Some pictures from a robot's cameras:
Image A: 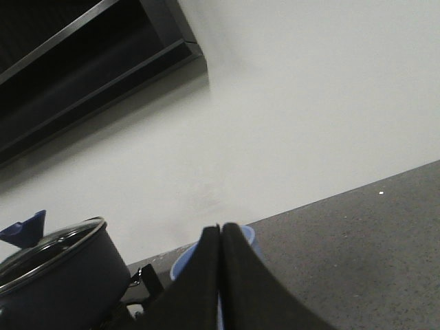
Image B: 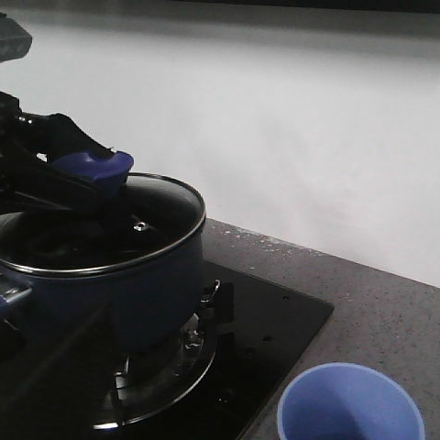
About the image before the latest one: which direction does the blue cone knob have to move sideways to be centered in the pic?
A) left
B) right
B
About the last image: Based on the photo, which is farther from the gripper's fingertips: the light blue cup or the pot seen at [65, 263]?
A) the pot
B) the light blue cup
A
